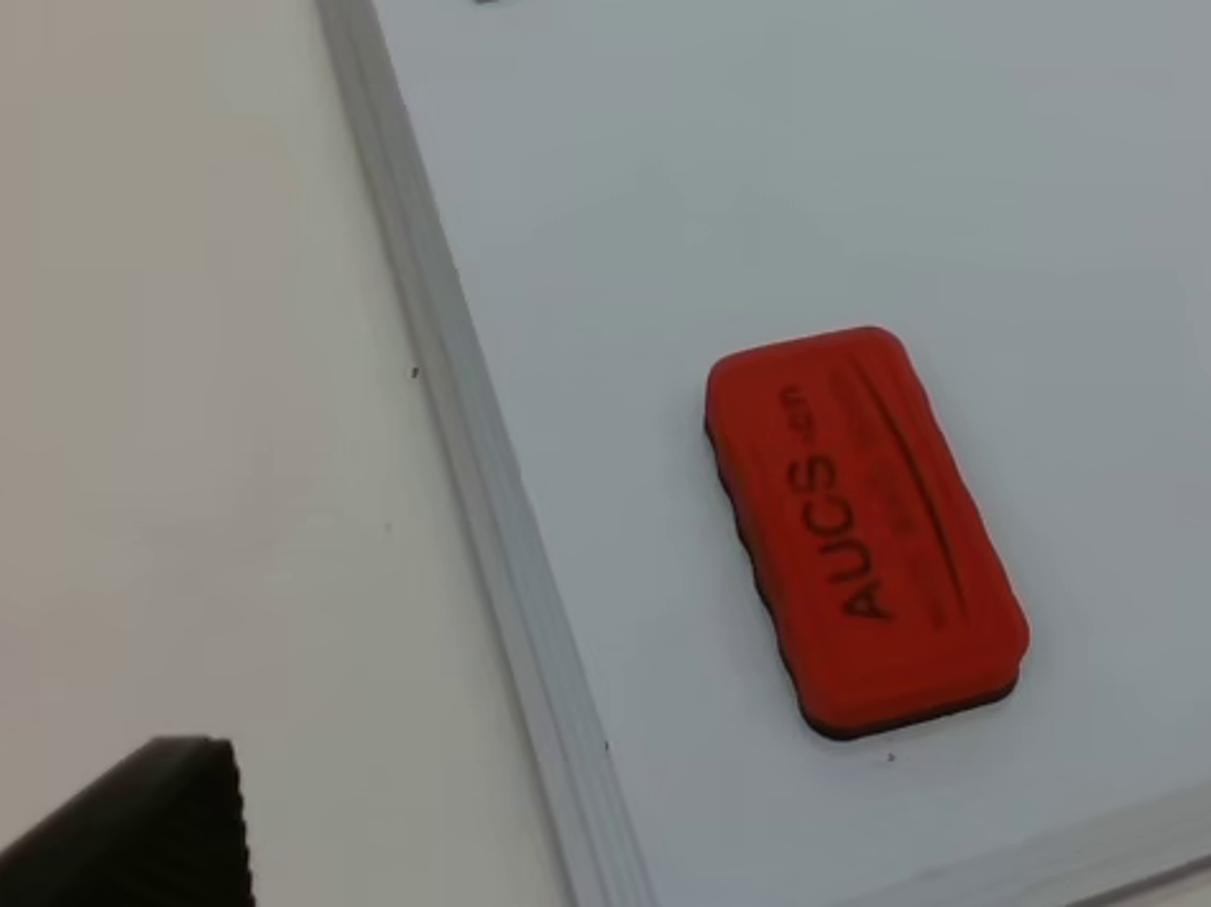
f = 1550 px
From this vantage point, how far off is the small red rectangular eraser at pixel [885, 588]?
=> The range from the camera to the small red rectangular eraser at pixel [885, 588] is 33.9 cm.
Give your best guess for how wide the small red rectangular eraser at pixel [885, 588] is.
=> The real-world width of the small red rectangular eraser at pixel [885, 588] is close to 5.1 cm.
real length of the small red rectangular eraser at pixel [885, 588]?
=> At its longest, the small red rectangular eraser at pixel [885, 588] measures roughly 9.4 cm.
